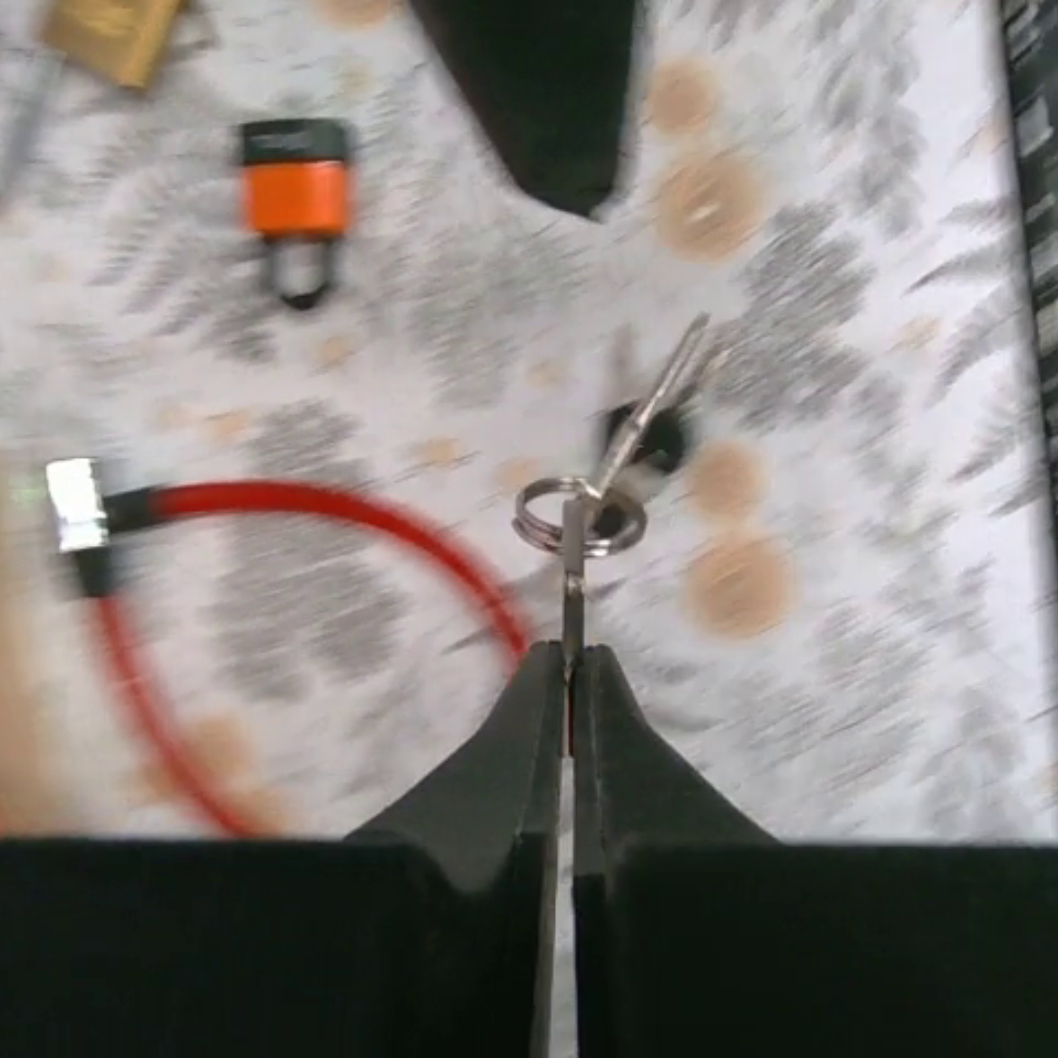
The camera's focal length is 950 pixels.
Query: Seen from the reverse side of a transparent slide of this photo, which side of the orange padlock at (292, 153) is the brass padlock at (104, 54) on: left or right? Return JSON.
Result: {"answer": "right"}
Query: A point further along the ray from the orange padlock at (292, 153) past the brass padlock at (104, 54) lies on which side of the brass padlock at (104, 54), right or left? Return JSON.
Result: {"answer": "left"}
